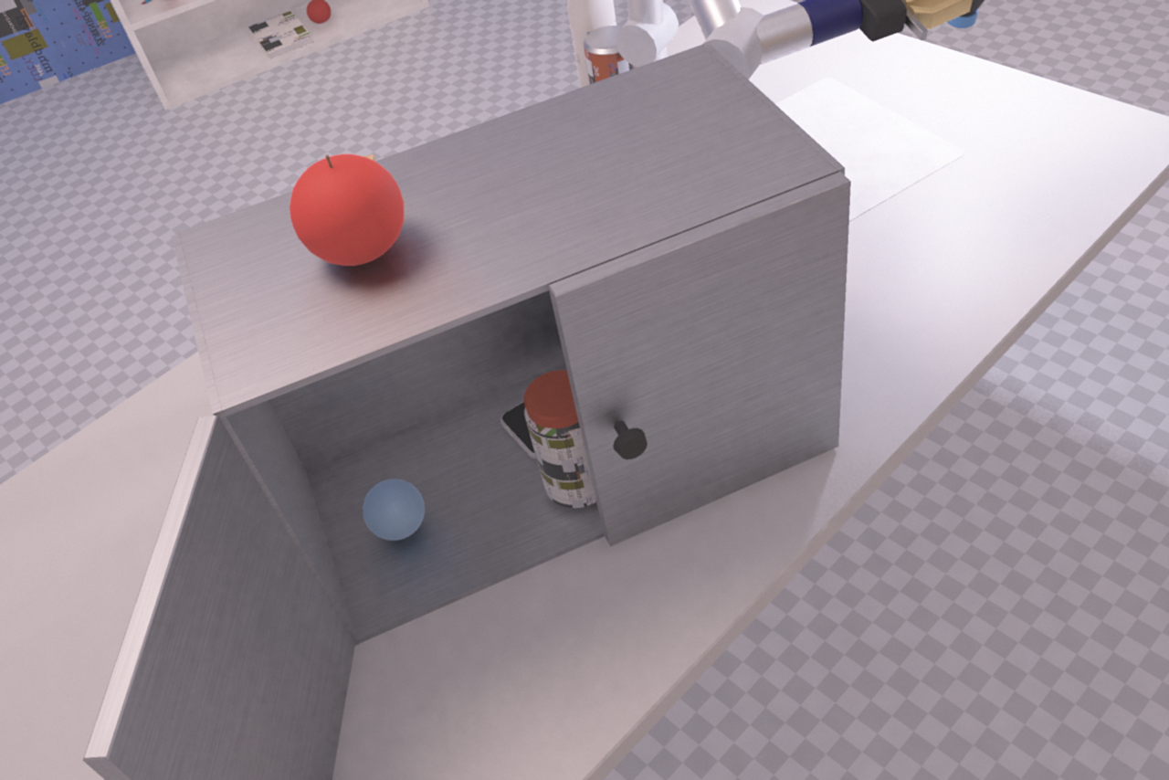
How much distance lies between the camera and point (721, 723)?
1.480 meters

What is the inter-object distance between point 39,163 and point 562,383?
2.374 m

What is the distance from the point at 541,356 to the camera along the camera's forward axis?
3.642 feet

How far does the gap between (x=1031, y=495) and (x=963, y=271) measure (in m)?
0.654

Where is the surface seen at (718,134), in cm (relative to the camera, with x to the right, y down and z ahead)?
(10.6, -20.2, 84.8)

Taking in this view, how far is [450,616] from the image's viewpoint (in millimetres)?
947

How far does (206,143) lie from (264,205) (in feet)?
6.656

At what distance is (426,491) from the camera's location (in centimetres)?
104.0

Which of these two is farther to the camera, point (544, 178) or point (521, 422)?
point (521, 422)

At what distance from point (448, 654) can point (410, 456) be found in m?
0.229

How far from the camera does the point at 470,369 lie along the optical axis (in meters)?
1.083

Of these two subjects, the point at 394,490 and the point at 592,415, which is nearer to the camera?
the point at 592,415

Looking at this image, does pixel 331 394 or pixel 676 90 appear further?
pixel 331 394

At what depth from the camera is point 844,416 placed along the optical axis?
3.400 ft

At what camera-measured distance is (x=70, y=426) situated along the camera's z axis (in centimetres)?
207.8

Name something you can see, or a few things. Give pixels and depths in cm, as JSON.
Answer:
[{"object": "jar", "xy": [558, 440], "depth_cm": 92.2}]

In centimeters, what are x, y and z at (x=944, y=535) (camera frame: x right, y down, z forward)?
(55.0, 22.2, 163.2)

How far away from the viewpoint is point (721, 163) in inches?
32.37
